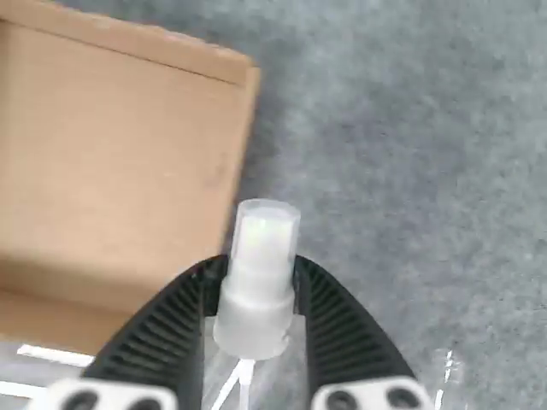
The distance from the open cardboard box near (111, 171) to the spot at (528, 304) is 27.1 cm.
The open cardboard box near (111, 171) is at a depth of 23.3 cm.
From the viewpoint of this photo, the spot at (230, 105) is 23.1 cm away.
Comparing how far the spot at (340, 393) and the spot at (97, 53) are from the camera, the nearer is the spot at (340, 393).
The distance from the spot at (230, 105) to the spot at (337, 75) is 6.8 cm.
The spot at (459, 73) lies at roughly 24.0 cm from the camera.
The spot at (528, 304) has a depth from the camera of 24.3 cm.
